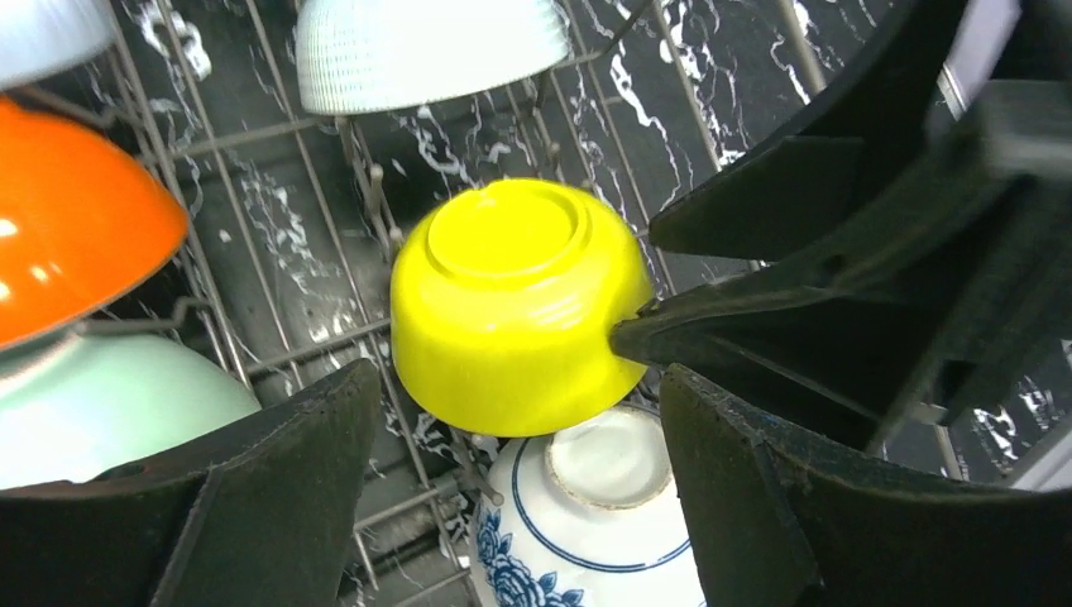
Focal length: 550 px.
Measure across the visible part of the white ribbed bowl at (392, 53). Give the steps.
Real size ~ 9.8 cm
Opposite edges: (296, 57), (564, 57)
Apparent size = 564 - 296 = 268 px
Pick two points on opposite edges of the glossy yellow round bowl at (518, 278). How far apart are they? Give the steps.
Real size ~ 9.7 cm
Opposite edges: (522, 180), (522, 435)
Apparent size = 435 - 180 = 255 px
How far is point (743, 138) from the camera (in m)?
0.401
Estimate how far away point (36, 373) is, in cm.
16.0
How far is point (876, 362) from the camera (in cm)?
13.8
